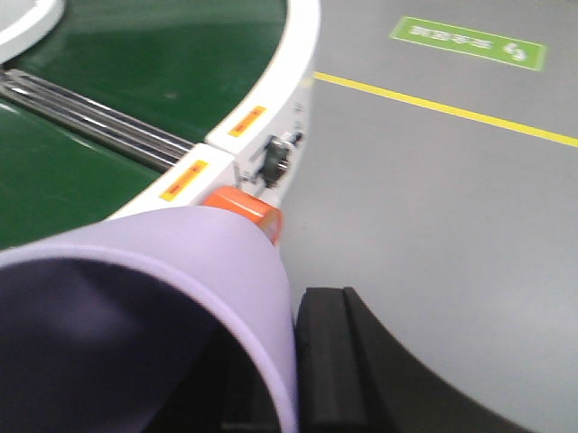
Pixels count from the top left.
Am I right that the surface at (221, 157) is closer to the camera than the surface at (498, 312), or not? Reply YES or NO. Answer: YES
i need the depth for the surface at (30, 173)
Tell me briefly. Answer: The camera is separated from the surface at (30, 173) by 0.67 m.
Can you estimate how far the surface at (459, 141) is from the surface at (221, 157)? Tell me briefly. Answer: A string stretched from the surface at (221, 157) to the surface at (459, 141) would measure 1.52 m.
What's the distance from my viewpoint to the surface at (515, 86)? Tell me briefly. Answer: From the lens, the surface at (515, 86) is about 2.15 m away.
